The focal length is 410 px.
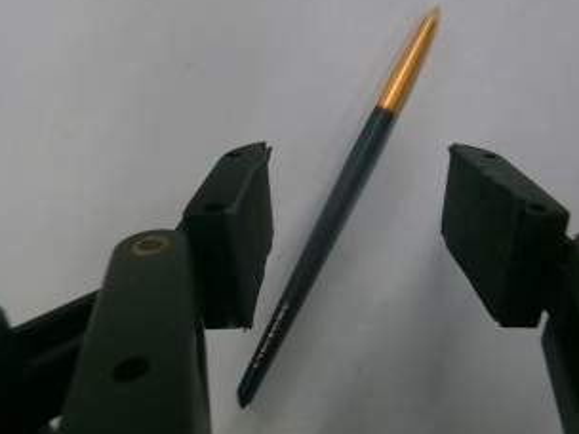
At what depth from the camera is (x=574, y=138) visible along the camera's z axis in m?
0.127

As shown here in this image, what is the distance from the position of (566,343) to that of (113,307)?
0.077 metres

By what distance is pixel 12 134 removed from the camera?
0.537 ft

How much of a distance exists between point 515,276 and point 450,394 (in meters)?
0.068

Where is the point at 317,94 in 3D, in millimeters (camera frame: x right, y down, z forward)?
(10, -43, 144)

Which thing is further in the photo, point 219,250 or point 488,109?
point 488,109

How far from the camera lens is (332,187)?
5.54 inches

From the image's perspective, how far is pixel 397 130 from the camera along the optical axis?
0.139m

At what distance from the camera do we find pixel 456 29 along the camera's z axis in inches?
5.39

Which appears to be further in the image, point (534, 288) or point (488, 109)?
point (488, 109)

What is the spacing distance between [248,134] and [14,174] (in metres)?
0.088

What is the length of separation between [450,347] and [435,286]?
0.067 ft

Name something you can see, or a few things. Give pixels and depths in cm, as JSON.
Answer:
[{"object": "pen", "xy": [341, 200], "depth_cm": 13.6}]

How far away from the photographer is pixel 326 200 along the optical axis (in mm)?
141

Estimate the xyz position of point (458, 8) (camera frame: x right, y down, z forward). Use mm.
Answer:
(59, -73, 137)

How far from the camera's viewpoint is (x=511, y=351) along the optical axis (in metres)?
0.127

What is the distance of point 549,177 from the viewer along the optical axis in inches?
5.04

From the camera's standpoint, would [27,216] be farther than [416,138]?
Yes
